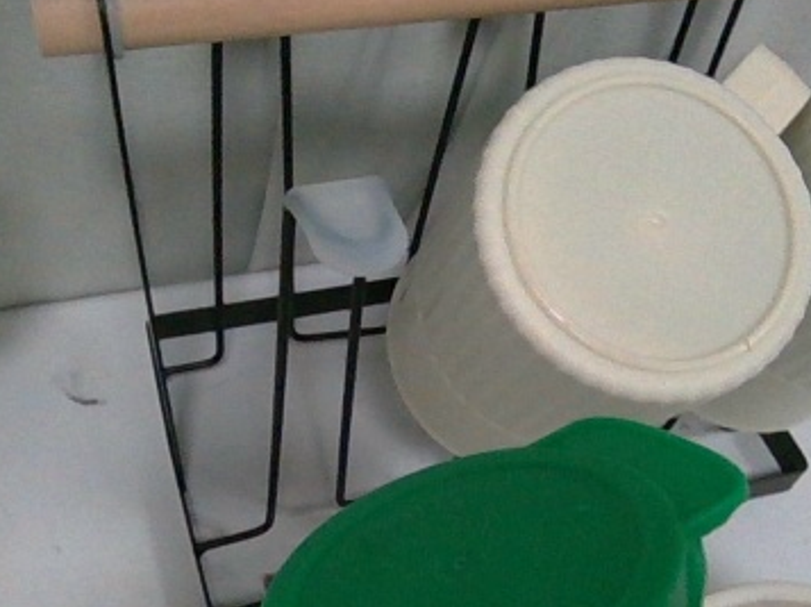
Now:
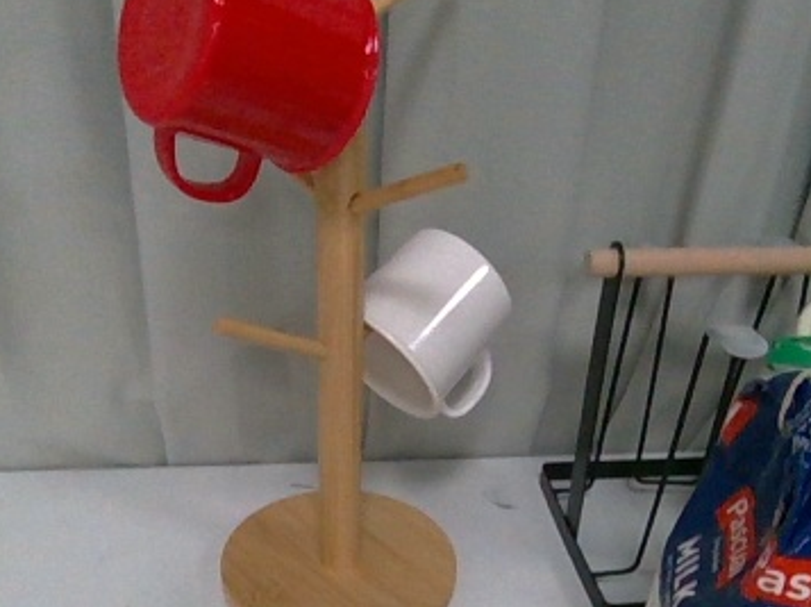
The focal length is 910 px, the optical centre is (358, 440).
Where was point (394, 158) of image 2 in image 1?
out of view
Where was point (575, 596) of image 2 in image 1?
[175, 580]
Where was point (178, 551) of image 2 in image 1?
out of view
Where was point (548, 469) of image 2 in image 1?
[156, 324]
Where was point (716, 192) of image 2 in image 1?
out of view
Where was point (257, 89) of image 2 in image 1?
out of view
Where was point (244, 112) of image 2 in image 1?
out of view
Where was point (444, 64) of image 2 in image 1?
out of view
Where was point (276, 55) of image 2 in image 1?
out of view
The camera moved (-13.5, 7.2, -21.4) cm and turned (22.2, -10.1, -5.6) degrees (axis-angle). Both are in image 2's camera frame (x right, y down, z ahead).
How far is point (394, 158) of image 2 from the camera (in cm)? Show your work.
Same point in image 1: out of view, so can't triangulate
Depth ≈ 44.8 cm
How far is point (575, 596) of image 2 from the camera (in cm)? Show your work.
Same point in image 1: (175, 580)
Lens distortion: small
With the camera's turn undone = (175, 580) rotated by (-22.2, 10.1, 5.6) degrees = (292, 963)
Parallax in y = 963 - 596 = 367 px
Pixels from centre = 963 - 440 = 523 px
Depth = (focal length × move down - pixels from centre × move ahead) / parallax = (910 × 7.2 - 523 × (-21.4)) / 367 = (6552 - (-11192.2)) / 367 = 17744.2 / 367 = 48.3 cm
